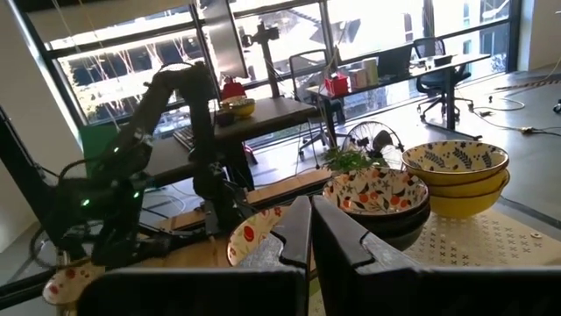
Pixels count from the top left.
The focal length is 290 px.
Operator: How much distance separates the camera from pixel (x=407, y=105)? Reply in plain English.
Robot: The distance from the camera to pixel (x=407, y=105) is 401 centimetres.
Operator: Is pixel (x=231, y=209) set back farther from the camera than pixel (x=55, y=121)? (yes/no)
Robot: no
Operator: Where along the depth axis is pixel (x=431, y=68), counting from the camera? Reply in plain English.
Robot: From the viewpoint of this photo, pixel (x=431, y=68) is 286 centimetres away.
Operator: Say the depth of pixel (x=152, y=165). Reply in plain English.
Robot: Judging by eye, pixel (x=152, y=165) is 122 centimetres from the camera.
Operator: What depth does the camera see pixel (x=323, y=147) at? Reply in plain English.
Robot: Along the camera's viewing axis, pixel (x=323, y=147) is 344 centimetres out.
